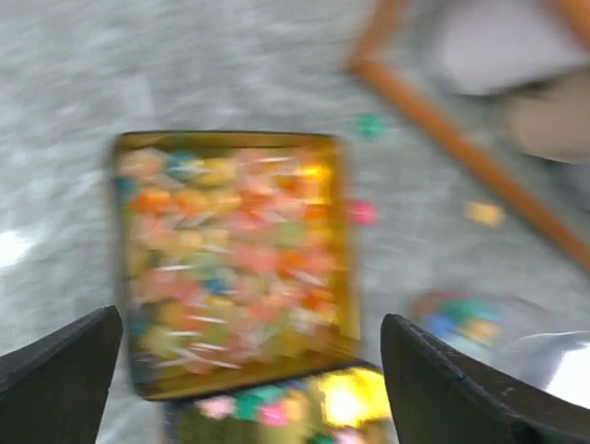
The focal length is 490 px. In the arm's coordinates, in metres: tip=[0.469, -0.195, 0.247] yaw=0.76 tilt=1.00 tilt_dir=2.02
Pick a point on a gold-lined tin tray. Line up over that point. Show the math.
Gold-lined tin tray: at (237, 267)
Where the gripper would land: (131, 301)
Gap right in the image ≈ 0.079 m
Gap up in the image ≈ 0.025 m
Image right, in the arm's axes = (cos(yaw), sin(yaw)) = (cos(0.76), sin(0.76)) = (0.725, 0.689)
Image up, in the arm's axes = (-sin(yaw), cos(yaw)) = (-0.689, 0.725)
Move = gap right × image right + gap up × image up = 0.079 × (0.725, 0.689) + 0.025 × (-0.689, 0.725) = (0.040, 0.073) m
Goal = tip + move = (0.469, -0.195) + (0.040, 0.073) = (0.509, -0.122) m
Length of the move = √(0.040² + 0.073²) = 0.083 m
Already lined up (within 0.02 m)? 0.083 ≥ 0.02, so no
